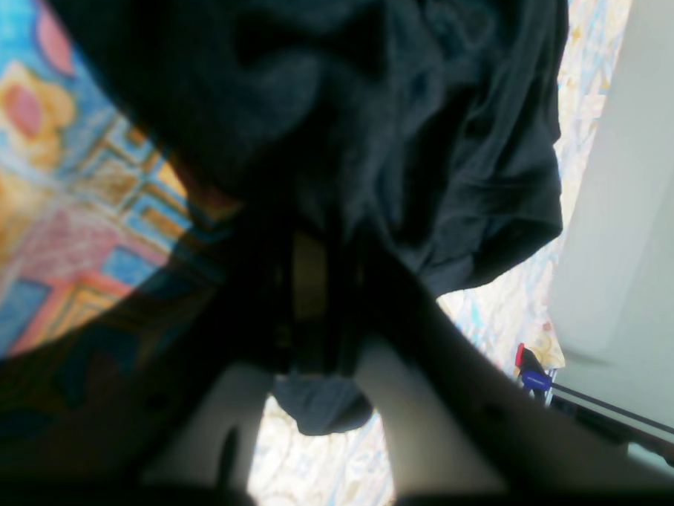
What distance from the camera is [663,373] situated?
58.7 cm

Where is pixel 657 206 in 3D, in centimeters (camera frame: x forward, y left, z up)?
(54.2, -41.5, 6.0)

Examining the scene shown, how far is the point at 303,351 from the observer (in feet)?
0.312

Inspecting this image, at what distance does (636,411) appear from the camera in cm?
62.1

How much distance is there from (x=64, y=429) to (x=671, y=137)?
667mm

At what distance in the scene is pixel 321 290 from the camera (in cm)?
9.5

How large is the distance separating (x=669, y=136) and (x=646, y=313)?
0.238 m

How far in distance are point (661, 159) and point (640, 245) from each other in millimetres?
114

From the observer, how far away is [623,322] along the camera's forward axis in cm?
60.0

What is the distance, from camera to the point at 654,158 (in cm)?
53.1

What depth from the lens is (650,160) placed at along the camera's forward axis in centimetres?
53.4

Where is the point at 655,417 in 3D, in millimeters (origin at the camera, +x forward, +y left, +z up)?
(608, -468, -243)

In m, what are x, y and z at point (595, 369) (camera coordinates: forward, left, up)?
(0.639, -0.398, -0.180)

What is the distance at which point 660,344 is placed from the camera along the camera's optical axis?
0.580m

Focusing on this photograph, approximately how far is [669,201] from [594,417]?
1.098 feet

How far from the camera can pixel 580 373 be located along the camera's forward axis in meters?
0.654
